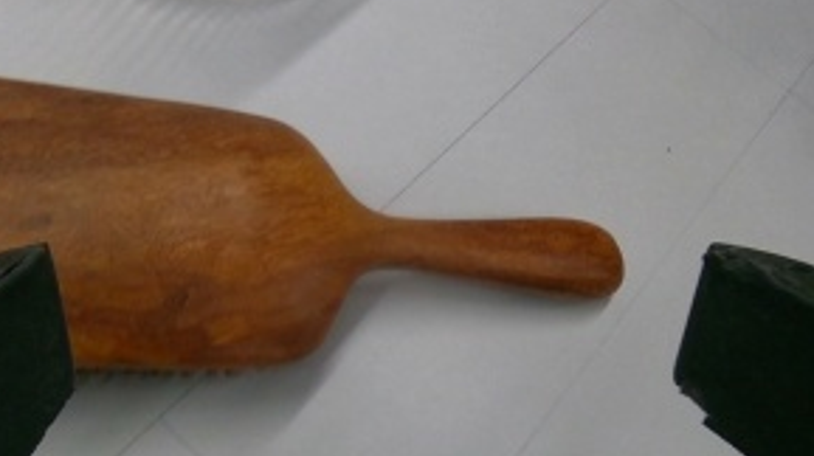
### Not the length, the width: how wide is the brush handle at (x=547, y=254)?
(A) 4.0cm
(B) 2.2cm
B

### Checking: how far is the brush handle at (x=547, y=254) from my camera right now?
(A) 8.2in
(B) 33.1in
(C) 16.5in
A

